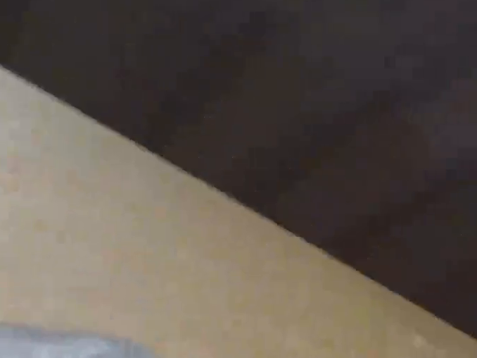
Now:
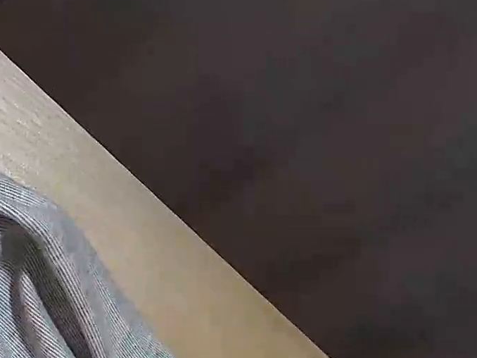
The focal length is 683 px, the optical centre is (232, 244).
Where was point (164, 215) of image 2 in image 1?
[213, 205]
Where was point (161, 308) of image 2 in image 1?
[239, 347]
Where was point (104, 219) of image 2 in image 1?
[140, 246]
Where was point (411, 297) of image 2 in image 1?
[457, 149]
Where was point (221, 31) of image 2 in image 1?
out of view
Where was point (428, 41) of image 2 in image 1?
out of view
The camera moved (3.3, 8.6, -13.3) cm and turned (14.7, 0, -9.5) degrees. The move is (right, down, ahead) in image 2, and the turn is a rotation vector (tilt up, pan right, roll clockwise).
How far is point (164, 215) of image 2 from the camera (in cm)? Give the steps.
Same point in image 1: (213, 205)
Lens distortion: small
Without the rotation = (213, 205) rotated by (-14.7, 0, 9.5) degrees = (205, 379)
Parallax in y = 379 − 215 = 164 px
Pixels from centre = 379 − 244 = 135 px
Depth = (focal length × move down − pixels from centre × move ahead) / parallax = (683 × 8.6 − 135 × (-13.3)) / 164 = (5873.8 − (-1795.5)) / 164 = 7669.3 / 164 = 46.8 cm
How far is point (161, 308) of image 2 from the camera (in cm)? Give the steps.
Same point in image 1: (239, 347)
Lens distortion: small
Without the rotation = (239, 347) rotated by (-14.7, 0, 9.5) degrees = (206, 537)
Parallax in y = 537 − 308 = 229 px
Pixels from centre = 537 − 244 = 293 px
Depth = (focal length × move down − pixels from centre × move ahead) / parallax = (683 × 8.6 − 293 × (-13.3)) / 229 = (5873.8 − (-3896.9)) / 229 = 9770.7 / 229 = 42.7 cm
